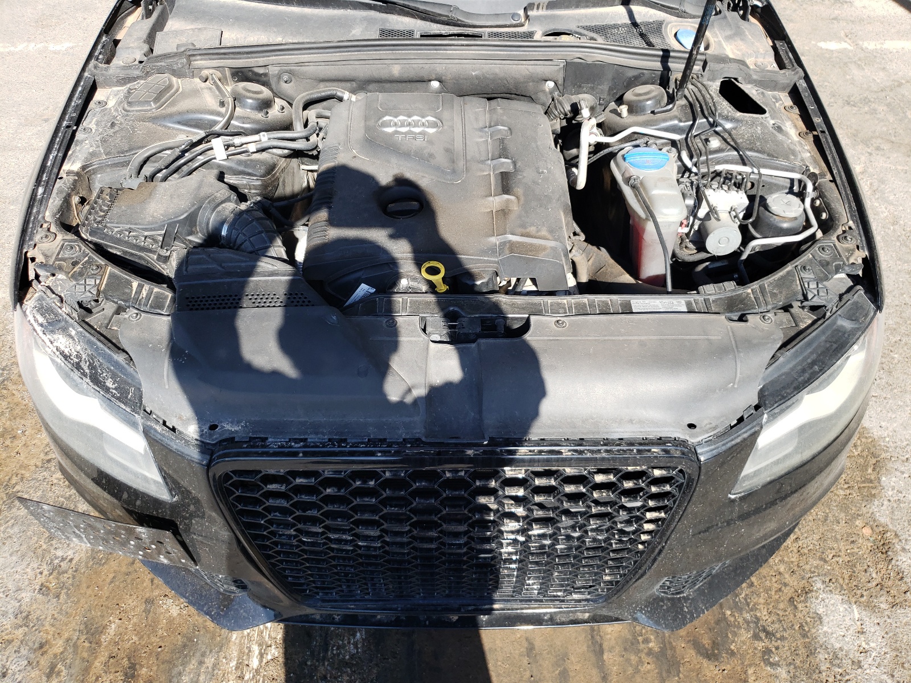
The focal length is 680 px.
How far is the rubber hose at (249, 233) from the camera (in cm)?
143.8
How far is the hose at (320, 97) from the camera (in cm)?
160.9
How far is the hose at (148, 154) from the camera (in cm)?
145.6
